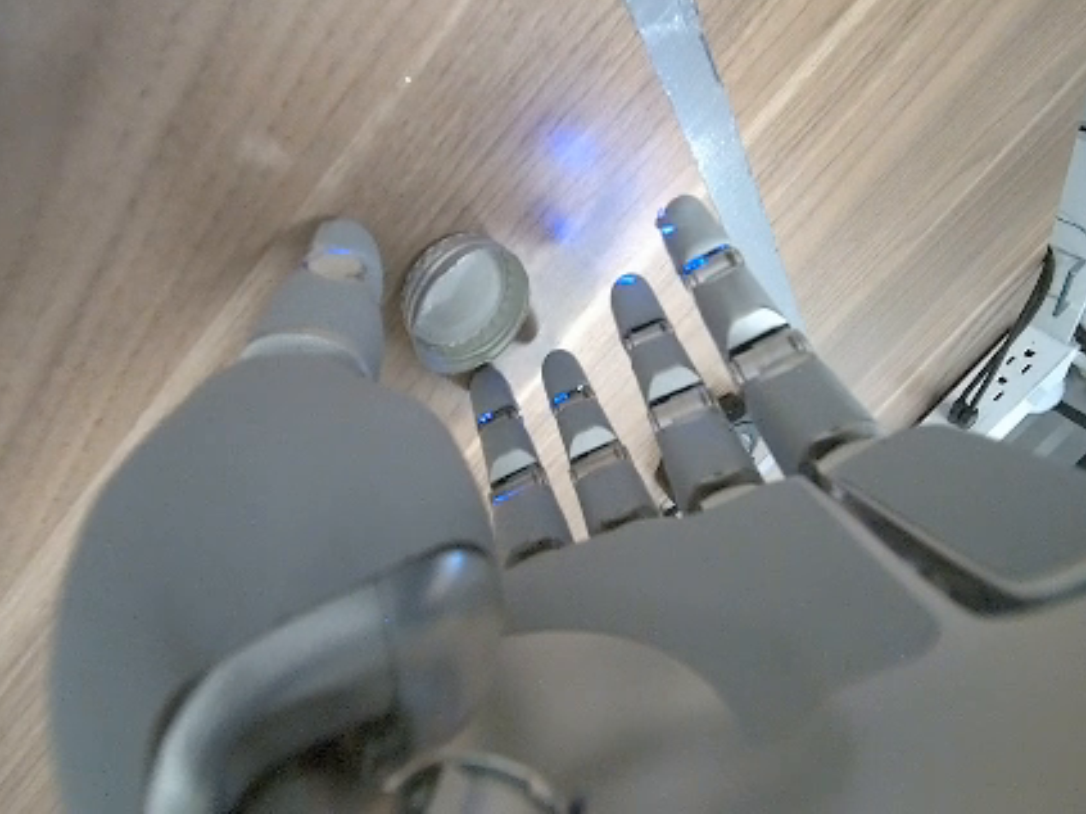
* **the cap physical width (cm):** 4.2
